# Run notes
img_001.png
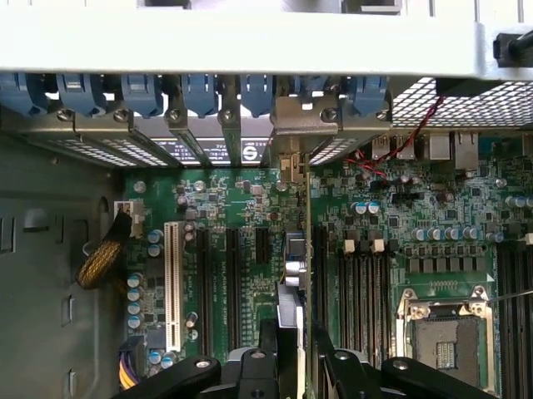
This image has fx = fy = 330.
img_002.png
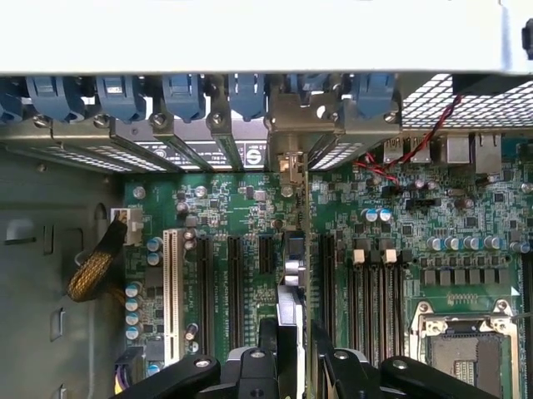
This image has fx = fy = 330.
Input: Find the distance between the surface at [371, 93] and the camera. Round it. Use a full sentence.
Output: The camera sees the surface at [371, 93] at a depth of 10 cm.
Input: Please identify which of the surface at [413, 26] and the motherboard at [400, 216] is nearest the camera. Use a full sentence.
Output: Between the surface at [413, 26] and the motherboard at [400, 216], the one that comes first in depth is the surface at [413, 26].
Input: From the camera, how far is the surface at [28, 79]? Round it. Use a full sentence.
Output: The depth at the surface at [28, 79] is 10 cm.
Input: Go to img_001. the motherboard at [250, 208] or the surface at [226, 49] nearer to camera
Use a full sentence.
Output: In the comparison between the motherboard at [250, 208] and the surface at [226, 49], the closer to the camera is the surface at [226, 49].
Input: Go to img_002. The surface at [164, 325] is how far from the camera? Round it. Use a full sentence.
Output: By my estimate, the surface at [164, 325] is 21 cm from the camera.
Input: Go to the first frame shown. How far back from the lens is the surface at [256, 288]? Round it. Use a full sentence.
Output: The distance from the camera to the surface at [256, 288] is 23 cm.
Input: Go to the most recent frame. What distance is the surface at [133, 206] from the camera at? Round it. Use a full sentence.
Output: By my estimate, the surface at [133, 206] is 22 cm from the camera.
